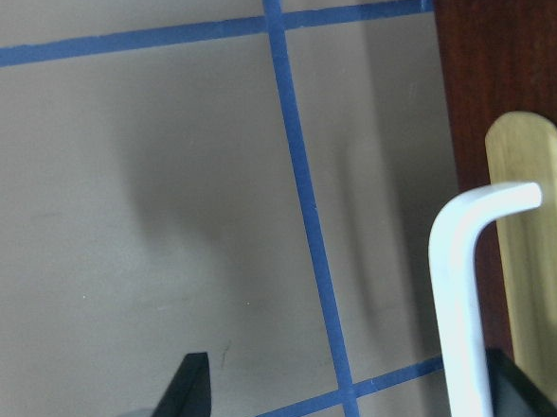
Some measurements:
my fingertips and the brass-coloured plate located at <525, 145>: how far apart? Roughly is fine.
Approximately 0.10 m.

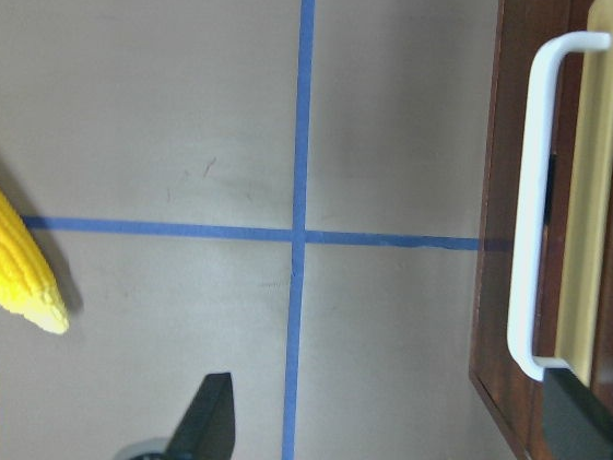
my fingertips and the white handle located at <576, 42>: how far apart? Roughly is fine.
Approximately 0.17 m.

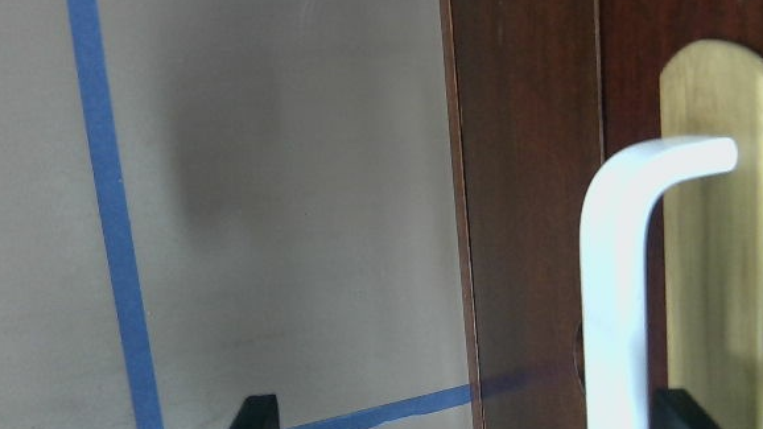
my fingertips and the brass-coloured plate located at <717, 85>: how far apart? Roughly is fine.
Approximately 0.10 m.

